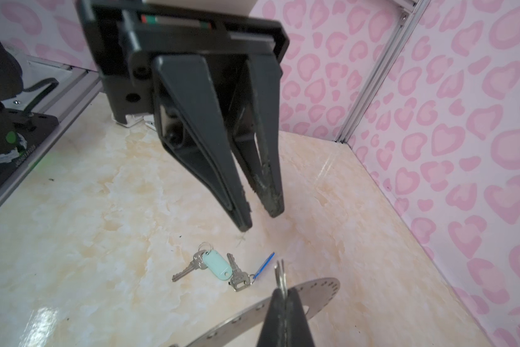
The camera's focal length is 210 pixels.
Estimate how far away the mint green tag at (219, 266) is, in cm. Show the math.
True size ≈ 4.8 cm
Edge pixels: (205, 252), (230, 277)
Size in the image = √((230 − 205)² + (277 − 252)²) = 35 px
Distance = focal length × true size ÷ size in the image = 210 × 4.8 ÷ 35 = 28.8 cm
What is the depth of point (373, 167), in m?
0.676
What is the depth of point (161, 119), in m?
0.115
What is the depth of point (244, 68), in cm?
11.0
